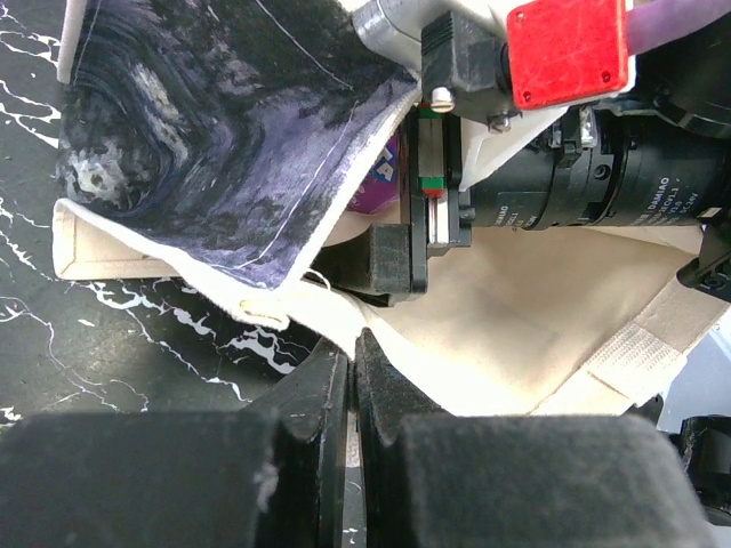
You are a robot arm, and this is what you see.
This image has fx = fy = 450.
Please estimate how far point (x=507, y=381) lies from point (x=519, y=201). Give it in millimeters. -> ~123mm
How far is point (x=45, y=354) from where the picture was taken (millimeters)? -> ~284mm
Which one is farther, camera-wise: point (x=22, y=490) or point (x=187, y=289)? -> point (x=187, y=289)
